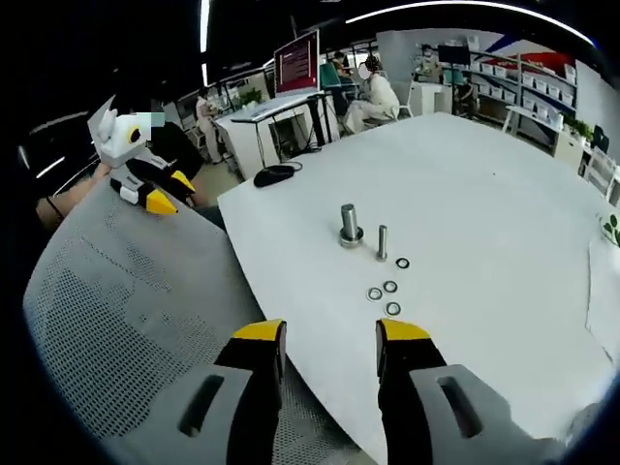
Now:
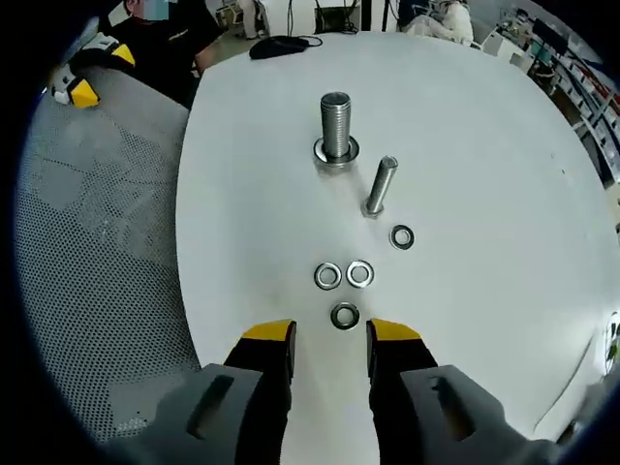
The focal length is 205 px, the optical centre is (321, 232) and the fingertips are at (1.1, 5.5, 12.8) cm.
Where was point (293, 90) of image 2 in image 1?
[302, 205]
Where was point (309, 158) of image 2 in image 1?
[335, 242]
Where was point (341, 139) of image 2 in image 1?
[354, 228]
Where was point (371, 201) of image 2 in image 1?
[380, 252]
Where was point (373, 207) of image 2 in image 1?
[382, 255]
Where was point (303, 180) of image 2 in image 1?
[338, 255]
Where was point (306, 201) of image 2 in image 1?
[345, 265]
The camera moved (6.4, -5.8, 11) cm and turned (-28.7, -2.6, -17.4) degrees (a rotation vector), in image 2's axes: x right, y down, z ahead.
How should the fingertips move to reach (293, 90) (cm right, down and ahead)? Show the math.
In image 1: (302, 205)
Lens distortion: too large to triangulate
Depth ~ 21.7 cm
Right of the camera ~ -3.7 cm
Down from the camera ~ -18.3 cm
Offset = (right, down, depth) - fingertips = (-3.7, -18.3, 21.7) - (1.1, 5.5, 12.8) = (-4.8, -23.8, 8.9) cm
Is that point where the fingertips would close? no
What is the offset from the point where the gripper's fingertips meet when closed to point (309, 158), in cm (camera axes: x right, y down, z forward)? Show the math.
In image 1: (335, 242)
Lens distortion: small
Corrected for the turn = (335, 242) rotated by (28.7, 2.6, 17.4) degrees = (359, 140)
Disparity in x = 359 - 309 = 50 px
Pixels from centre = 359 - 321 = 38 px
Depth = (focal length * move right - pixels from centre * move ahead) / disparity = (205 * 6.4 - 38 * 11) / 50 = (1312 - 418) / 50 = 894 / 50 = 17.9 cm
Right of the camera ~ -1.1 cm
Down from the camera ~ -6.7 cm
Offset = (right, down, depth) - fingertips = (-1.1, -6.7, 17.9) - (1.1, 5.5, 12.8) = (-2.2, -12.2, 5.1) cm
Is that point where the fingertips would close? no
